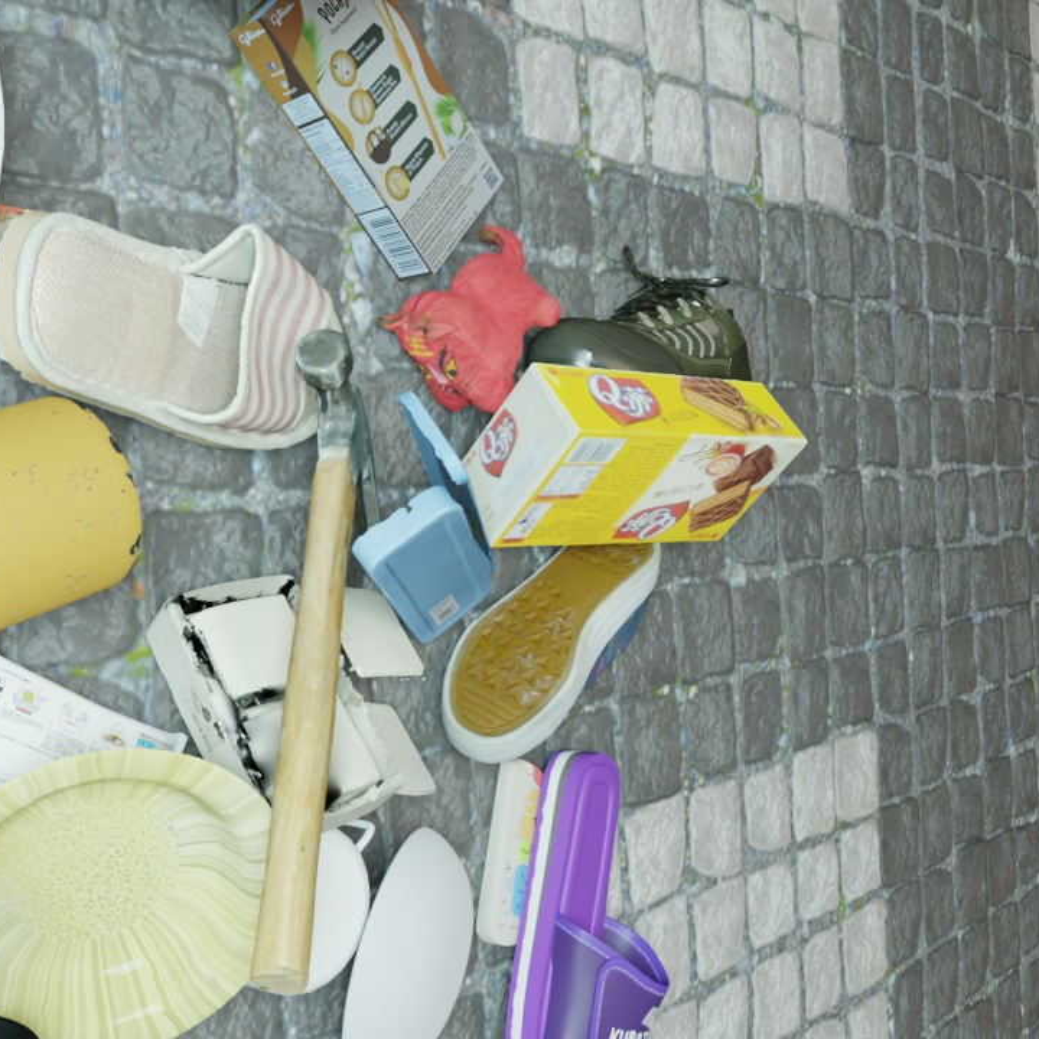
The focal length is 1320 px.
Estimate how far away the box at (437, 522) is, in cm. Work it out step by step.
Edge pixels: (406, 391), (426, 642)
Physical size parallel to the image plane ~ 14.7 cm
Size in pixels = sqrt((426 - 406)**2 + (642 - 391)**2) = 252 px
Distance from the camera = focal length * physical size / size in pixels = 1320 * 14.7 / 252 = 77.0 cm
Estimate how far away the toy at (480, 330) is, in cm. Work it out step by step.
Edge pixels: (425, 385), (540, 285)
Physical size parallel to the image plane ~ 9.7 cm
Size in pixels = sqrt((540 - 425)**2 + (385 - 285)**2) = 152 px
Distance from the camera = focal length * physical size / size in pixels = 1320 * 9.7 / 152 = 84.2 cm
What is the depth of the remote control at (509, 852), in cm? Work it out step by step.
Edge pixels: (523, 759), (494, 944)
Physical size parallel to the image plane ~ 12.8 cm
Size in pixels = sqrt((523 - 494)**2 + (944 - 759)**2) = 187 px
Distance from the camera = focal length * physical size / size in pixels = 1320 * 12.8 / 187 = 90.4 cm
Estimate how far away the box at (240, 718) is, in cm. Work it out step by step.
Edge pixels: (156, 661), (422, 663)
Physical size parallel to the image plane ~ 15.0 cm
Size in pixels = sqrt((422 - 156)**2 + (663 - 661)**2) = 266 px
Distance from the camera = focal length * physical size / size in pixels = 1320 * 15.0 / 266 = 74.4 cm
